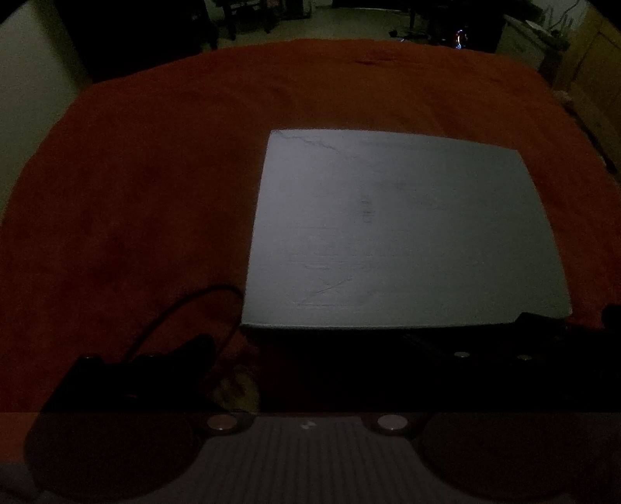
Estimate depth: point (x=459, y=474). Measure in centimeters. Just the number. 3.7
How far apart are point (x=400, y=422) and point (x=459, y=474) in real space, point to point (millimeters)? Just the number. 21
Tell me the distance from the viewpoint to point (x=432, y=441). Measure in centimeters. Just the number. 4.9
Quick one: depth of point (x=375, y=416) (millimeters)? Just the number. 61
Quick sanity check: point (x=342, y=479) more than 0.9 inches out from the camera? yes
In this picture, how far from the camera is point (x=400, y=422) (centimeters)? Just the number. 5.7
